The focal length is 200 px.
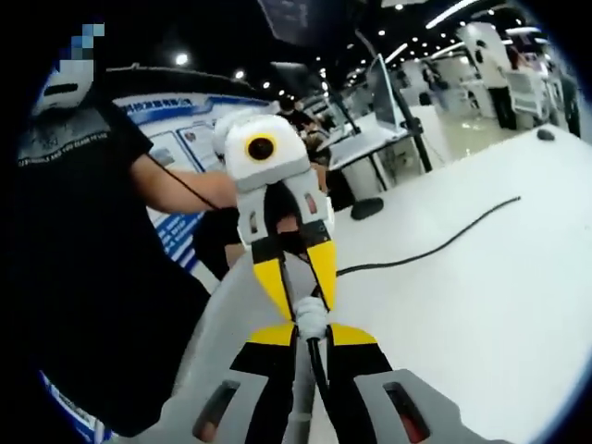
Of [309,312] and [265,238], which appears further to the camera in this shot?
[265,238]

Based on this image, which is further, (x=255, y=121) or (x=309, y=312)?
(x=255, y=121)

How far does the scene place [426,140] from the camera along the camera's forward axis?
150.3 centimetres

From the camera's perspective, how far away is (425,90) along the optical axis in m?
3.283

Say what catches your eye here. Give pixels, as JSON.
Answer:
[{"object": "small pale cable gland", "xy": [313, 318]}]

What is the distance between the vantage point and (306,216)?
161 millimetres

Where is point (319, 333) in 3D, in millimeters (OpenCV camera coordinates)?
(9, 63, 107)

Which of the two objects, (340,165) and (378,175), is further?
(378,175)

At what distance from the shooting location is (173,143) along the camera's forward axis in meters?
1.267

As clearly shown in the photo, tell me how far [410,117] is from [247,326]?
72.9 centimetres

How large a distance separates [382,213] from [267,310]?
0.369 m

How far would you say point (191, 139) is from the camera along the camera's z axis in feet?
4.748

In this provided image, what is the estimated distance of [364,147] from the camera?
54.1 centimetres

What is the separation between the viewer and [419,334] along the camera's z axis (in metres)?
0.207

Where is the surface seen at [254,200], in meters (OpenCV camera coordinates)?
(-0.047, -0.028, 0.180)

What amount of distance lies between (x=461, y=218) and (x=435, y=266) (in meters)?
0.138

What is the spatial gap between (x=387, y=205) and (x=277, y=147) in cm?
42.7

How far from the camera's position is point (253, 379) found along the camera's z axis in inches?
2.12
